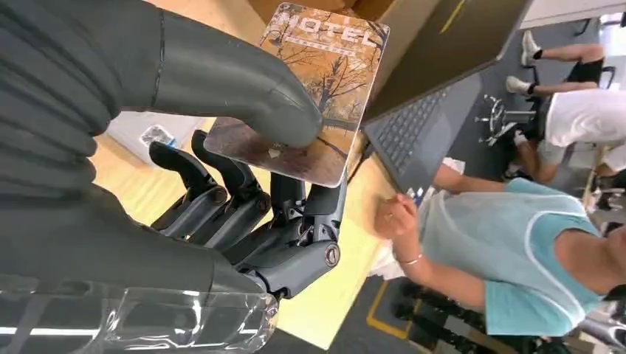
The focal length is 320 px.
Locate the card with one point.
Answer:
[314, 88]

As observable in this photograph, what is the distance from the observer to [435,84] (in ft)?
1.17

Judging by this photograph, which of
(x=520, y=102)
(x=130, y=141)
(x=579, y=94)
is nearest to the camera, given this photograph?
(x=130, y=141)

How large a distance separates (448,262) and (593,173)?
2.23m

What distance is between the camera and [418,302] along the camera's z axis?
2.27 meters

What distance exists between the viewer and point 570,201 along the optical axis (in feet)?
2.55

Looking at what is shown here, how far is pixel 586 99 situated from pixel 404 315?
1964 mm

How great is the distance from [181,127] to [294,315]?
1.091ft

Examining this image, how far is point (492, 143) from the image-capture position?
275.0 cm

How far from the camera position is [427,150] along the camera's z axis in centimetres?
63.7

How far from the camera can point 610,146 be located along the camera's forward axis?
2198 mm

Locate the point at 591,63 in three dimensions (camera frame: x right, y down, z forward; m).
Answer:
(2.245, -0.935, 2.555)

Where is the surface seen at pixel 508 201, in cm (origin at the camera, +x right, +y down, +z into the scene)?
(50.9, 5.8, 83.0)

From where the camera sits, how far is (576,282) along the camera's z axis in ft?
2.19

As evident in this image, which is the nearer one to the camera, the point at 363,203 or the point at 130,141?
the point at 130,141

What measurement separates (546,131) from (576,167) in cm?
36.7

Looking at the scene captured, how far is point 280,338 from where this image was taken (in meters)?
1.53

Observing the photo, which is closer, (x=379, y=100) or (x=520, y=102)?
(x=379, y=100)
